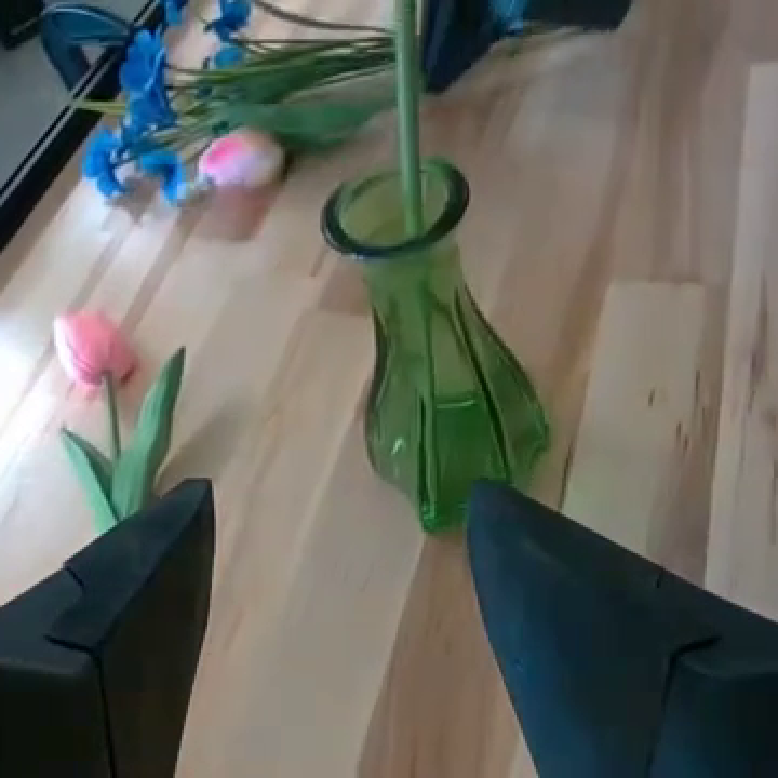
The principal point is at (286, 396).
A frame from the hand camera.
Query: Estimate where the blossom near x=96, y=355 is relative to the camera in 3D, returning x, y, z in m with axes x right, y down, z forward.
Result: (-0.091, -0.019, 0.337)
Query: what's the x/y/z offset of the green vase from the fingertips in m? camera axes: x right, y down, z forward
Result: (0.044, -0.013, 0.111)
